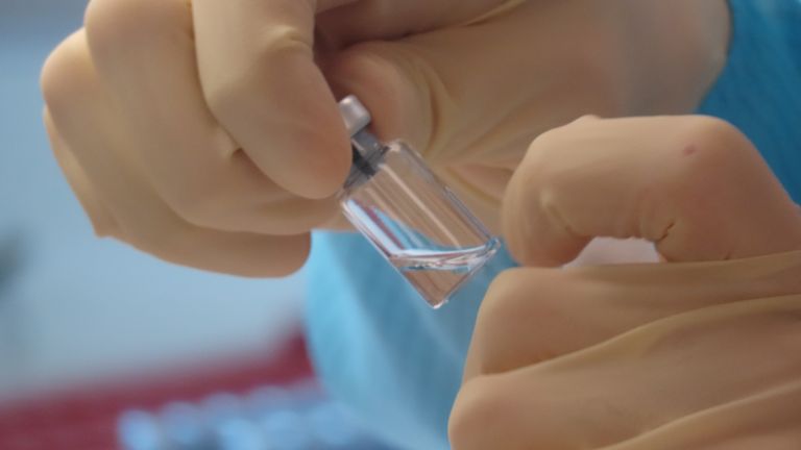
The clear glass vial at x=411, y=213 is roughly 1.5 centimeters across.
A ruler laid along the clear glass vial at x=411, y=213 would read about 3.5 centimeters.
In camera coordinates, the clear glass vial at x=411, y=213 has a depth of 23.6 centimeters.
